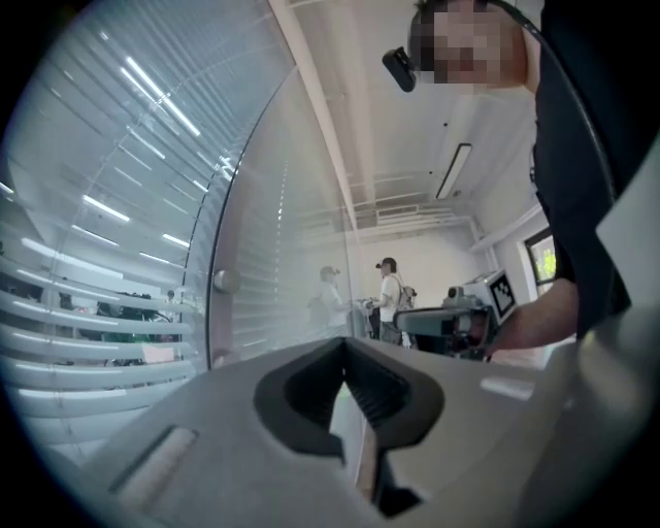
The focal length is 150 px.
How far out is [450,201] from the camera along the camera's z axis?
322.3 cm

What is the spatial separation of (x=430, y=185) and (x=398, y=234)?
1341 mm

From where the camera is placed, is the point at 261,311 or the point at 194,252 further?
the point at 261,311

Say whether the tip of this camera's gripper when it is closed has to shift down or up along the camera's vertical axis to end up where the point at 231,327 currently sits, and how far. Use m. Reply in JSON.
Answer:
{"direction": "down", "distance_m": 0.044}

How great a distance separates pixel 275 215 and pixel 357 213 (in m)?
3.485

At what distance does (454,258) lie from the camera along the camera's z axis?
316.1cm

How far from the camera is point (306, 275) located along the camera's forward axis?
1.674ft

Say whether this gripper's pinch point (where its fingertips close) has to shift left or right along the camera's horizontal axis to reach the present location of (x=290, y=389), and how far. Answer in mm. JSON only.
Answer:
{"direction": "left", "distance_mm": 27}

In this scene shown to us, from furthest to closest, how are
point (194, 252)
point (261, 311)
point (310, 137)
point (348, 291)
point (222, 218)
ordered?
point (348, 291), point (310, 137), point (261, 311), point (222, 218), point (194, 252)

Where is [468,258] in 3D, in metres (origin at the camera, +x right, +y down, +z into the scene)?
(3.278, -0.072, 3.092)

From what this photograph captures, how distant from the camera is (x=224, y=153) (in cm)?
20.7

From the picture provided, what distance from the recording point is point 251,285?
25.6 cm

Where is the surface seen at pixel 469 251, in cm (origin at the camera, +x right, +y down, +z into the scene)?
(337.0, -25.3, 313.8)

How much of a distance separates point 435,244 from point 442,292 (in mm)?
1131

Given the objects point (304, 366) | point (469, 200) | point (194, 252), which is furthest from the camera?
point (469, 200)

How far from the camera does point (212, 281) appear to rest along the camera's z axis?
163mm

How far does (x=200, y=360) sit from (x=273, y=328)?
16.7 centimetres

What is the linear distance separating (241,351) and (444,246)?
13.782 ft

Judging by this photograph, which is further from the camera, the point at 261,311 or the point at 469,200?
the point at 469,200

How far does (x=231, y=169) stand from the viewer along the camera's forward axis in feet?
0.731

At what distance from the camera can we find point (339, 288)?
936 millimetres

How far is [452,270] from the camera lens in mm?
3094

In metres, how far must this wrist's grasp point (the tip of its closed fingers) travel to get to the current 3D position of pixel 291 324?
0.297

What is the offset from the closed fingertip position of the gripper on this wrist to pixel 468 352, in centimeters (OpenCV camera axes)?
(18.2, 7.5, 5.0)

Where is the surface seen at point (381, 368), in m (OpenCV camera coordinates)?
(0.023, 0.053, 0.066)

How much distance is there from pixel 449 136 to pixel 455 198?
1830 mm

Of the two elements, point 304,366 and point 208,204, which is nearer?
point 304,366
